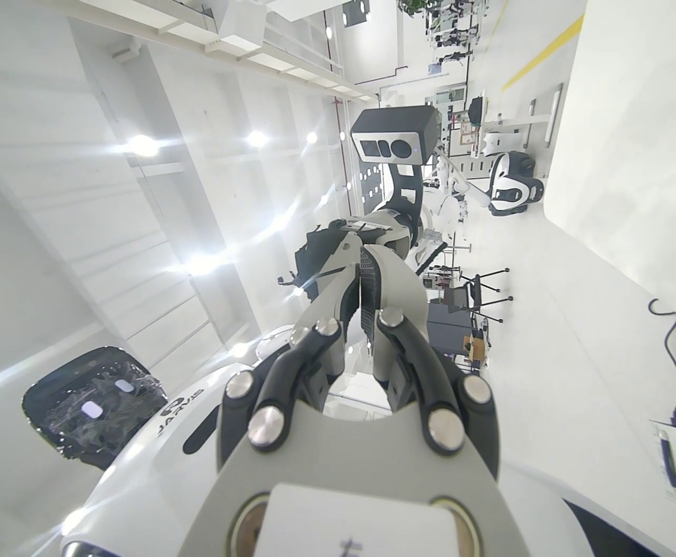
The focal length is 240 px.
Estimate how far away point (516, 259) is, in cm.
283.1
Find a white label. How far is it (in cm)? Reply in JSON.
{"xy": [306, 521], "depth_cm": 4.7}
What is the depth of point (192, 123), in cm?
304.1
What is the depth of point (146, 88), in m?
2.793
